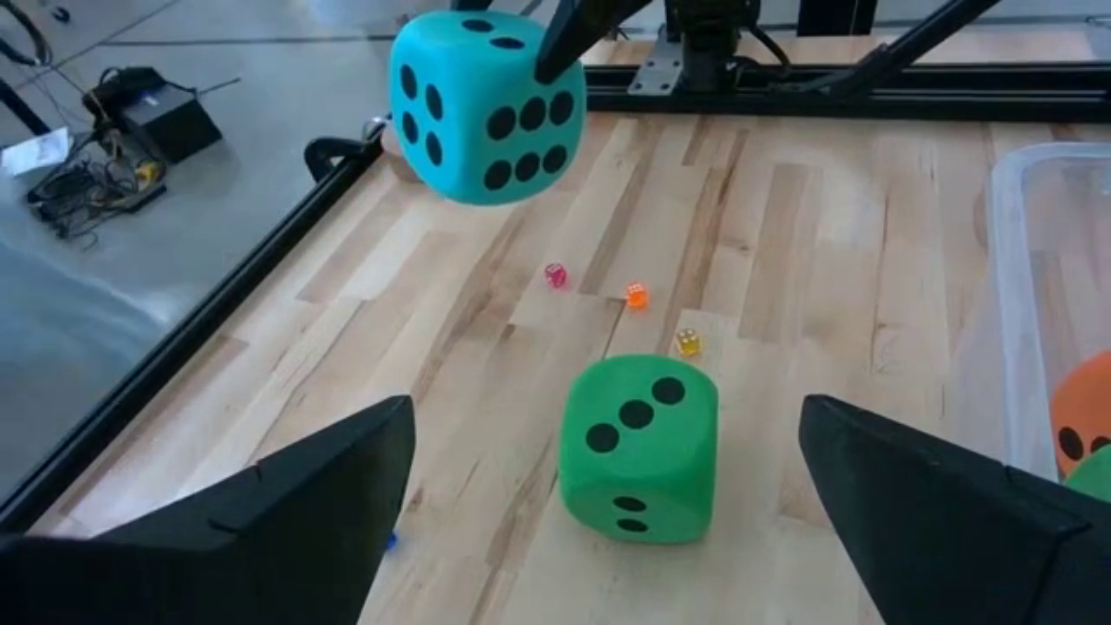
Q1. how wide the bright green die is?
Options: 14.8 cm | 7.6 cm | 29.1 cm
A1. 7.6 cm

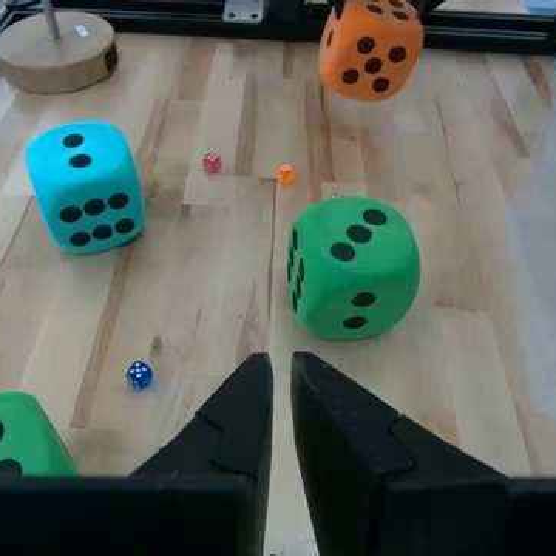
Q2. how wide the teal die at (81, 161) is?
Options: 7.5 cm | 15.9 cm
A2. 7.5 cm

